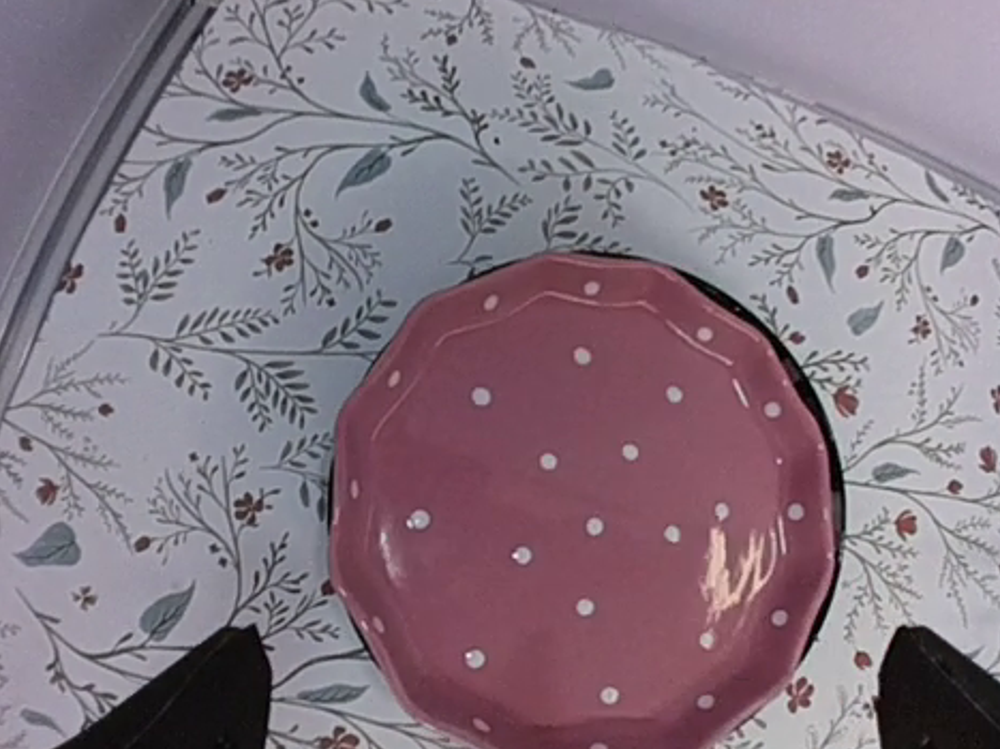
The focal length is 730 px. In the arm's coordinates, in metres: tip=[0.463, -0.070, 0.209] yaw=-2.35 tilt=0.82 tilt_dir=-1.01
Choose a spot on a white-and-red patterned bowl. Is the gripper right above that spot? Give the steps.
White-and-red patterned bowl: at (585, 533)
Spot straight below the gripper: (471, 608)
Error right in the image ≈ 0.041 m
Error up in the image ≈ 0.027 m
Image right, in the arm's axes = (cos(yaw), sin(yaw)) = (cos(-2.35), sin(-2.35)) = (-0.703, -0.711)
Image up, in the arm's axes = (-sin(yaw), cos(yaw)) = (0.711, -0.703)
Move = error right × image right + error up × image up = 0.041 × (-0.703, -0.711) + 0.027 × (0.711, -0.703) = (-0.010, -0.048) m
New position = tip + move = (0.463, -0.070) + (-0.010, -0.048) = (0.453, -0.118) m
Distance to move = √((-0.010)² + (-0.048)²) = 0.049 m
Lined up (within 0.02 m)? 0.049 ≥ 0.02, so no
